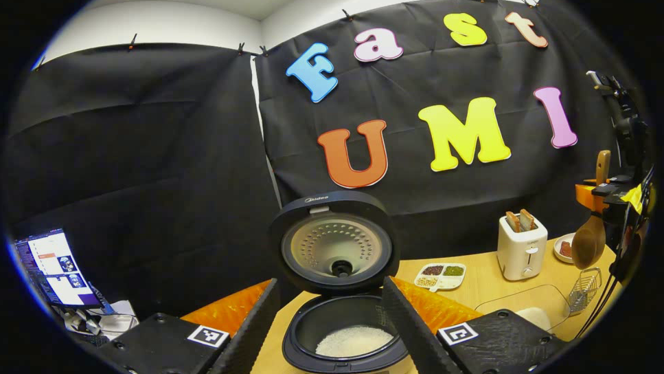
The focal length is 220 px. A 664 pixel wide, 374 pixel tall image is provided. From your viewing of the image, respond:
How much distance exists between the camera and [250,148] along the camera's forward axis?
3.271 ft

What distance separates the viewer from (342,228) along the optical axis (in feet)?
1.135

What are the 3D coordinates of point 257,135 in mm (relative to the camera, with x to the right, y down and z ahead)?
(-377, -298, 1041)

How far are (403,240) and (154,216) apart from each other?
99.0 centimetres

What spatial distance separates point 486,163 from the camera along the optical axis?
0.671 m

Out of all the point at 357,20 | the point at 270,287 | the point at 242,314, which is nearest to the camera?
the point at 242,314

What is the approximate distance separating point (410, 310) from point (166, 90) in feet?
3.531

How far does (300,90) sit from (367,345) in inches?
45.37

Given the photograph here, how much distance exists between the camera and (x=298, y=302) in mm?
634

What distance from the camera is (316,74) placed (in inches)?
37.48

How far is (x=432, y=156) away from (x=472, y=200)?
0.808 ft

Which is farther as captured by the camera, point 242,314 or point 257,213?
point 257,213

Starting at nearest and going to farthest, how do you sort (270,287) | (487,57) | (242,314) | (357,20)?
1. (242,314)
2. (270,287)
3. (487,57)
4. (357,20)

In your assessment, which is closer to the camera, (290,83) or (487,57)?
(487,57)

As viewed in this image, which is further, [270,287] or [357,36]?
[357,36]

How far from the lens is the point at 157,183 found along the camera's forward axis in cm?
64.4

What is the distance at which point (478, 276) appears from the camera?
0.475 metres

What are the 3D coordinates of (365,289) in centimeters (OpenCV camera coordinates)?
(6.6, 23.1, 38.7)

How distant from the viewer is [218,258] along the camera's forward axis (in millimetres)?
807

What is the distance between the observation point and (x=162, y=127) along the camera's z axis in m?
0.651

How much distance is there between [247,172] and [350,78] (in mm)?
695

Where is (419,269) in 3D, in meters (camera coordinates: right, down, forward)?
(0.290, 0.312, 0.644)

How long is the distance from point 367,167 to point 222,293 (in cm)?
90.1
